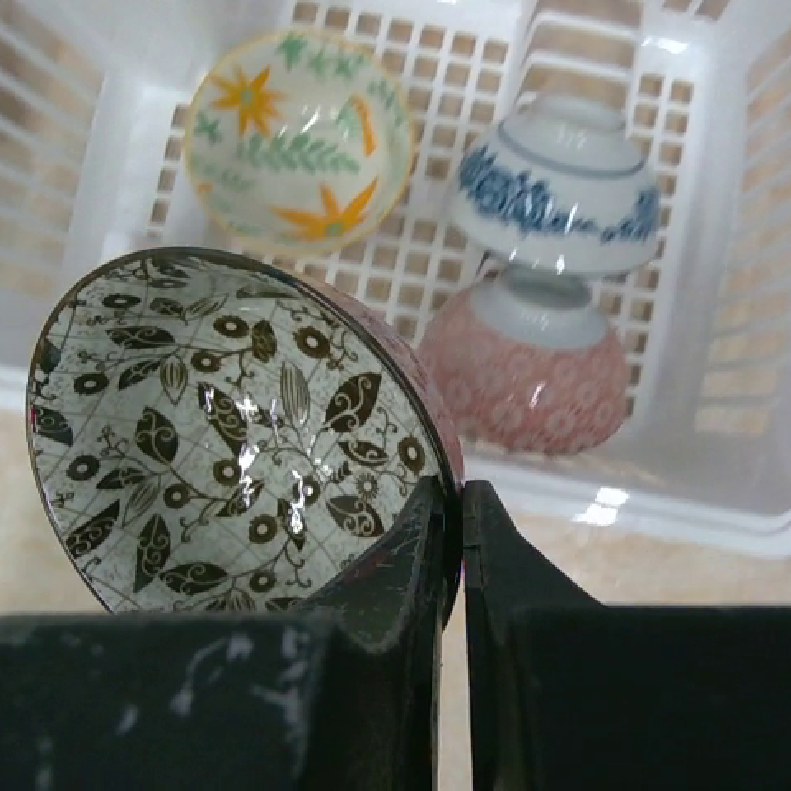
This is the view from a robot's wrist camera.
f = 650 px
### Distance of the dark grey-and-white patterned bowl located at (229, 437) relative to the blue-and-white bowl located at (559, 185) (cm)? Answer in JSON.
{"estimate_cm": 18.9}

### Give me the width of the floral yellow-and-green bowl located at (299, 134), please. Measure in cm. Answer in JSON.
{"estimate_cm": 11.8}

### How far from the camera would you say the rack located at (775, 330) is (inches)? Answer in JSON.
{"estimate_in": 12.3}

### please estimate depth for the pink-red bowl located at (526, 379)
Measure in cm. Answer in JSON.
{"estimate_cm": 29.4}

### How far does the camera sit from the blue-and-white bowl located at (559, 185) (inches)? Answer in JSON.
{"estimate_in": 11.7}

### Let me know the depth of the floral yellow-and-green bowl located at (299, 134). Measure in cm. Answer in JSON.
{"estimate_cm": 38.7}

